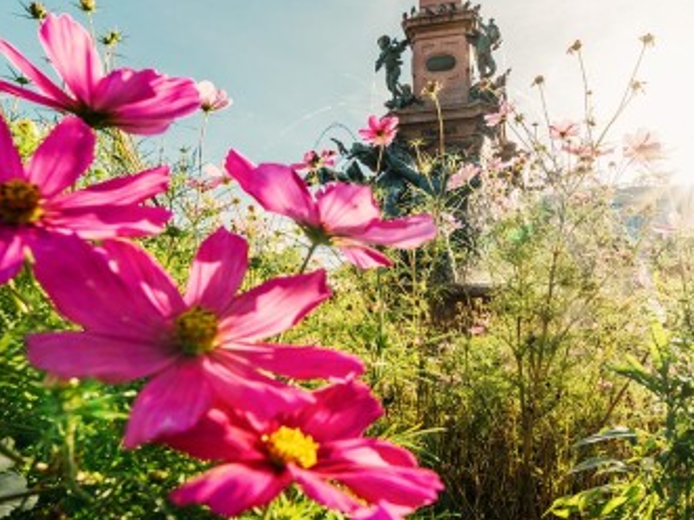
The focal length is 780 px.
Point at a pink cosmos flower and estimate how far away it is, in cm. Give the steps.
Position in the image: (179, 328)
Edge pixels: (32, 336), (359, 361)
Size in the image = √((359 - 32)² + (361 - 336)²) = 328 px
Physical size ≈ 6.5 cm
Depth = focal length × physical size / size in the image = 780 × 6.5 / 328 = 15.5 cm
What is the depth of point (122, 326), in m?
0.15
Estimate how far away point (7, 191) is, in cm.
16.4
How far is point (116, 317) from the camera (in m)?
0.15
